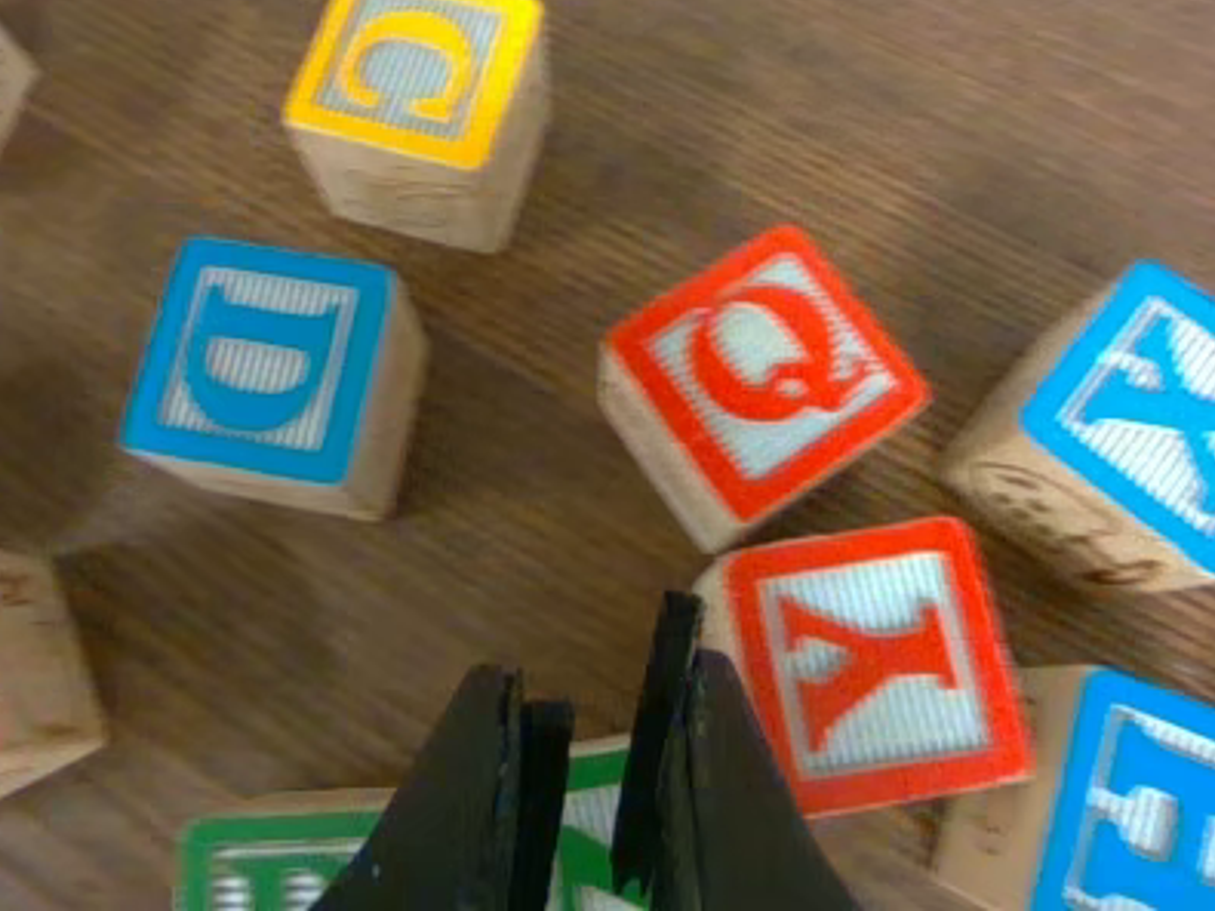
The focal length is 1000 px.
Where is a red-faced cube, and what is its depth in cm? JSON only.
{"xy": [847, 617], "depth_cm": 11.7}
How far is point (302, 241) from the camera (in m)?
0.17
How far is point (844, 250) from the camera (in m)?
0.16
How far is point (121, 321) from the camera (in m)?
0.17
